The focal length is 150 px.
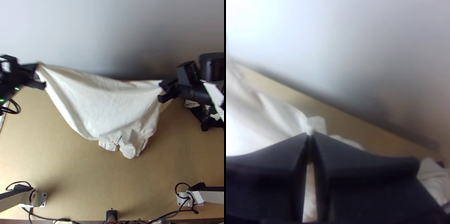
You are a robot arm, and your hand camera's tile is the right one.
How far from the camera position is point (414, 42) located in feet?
1.304

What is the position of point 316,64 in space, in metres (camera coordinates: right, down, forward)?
(-0.093, -0.208, 0.641)

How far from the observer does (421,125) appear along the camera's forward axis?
60.2 centimetres

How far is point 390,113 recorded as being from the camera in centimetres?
64.2

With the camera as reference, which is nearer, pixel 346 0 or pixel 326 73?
pixel 346 0

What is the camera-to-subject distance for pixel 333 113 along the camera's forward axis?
0.598m

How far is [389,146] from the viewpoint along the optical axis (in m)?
0.530

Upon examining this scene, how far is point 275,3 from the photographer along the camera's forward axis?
1.598 ft

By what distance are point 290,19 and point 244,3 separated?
1.143 feet

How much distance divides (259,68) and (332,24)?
2.064 feet

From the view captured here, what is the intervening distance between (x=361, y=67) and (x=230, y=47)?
40.50 inches

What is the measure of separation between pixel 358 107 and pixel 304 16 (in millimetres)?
461

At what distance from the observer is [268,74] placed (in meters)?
0.868

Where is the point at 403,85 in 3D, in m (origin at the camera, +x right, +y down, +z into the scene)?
(0.244, -0.093, 0.521)

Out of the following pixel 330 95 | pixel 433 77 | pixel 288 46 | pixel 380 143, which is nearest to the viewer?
pixel 433 77

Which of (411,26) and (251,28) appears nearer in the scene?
(411,26)

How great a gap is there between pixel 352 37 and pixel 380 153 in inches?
16.22

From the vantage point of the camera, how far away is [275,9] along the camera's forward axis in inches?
19.99

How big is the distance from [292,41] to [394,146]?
1.989 ft

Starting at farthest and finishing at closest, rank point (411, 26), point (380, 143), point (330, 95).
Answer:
point (330, 95) → point (380, 143) → point (411, 26)

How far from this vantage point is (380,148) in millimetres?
522

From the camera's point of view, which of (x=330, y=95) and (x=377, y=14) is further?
(x=330, y=95)

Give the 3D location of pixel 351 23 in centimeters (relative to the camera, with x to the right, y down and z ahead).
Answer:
(5.4, -29.0, 44.3)
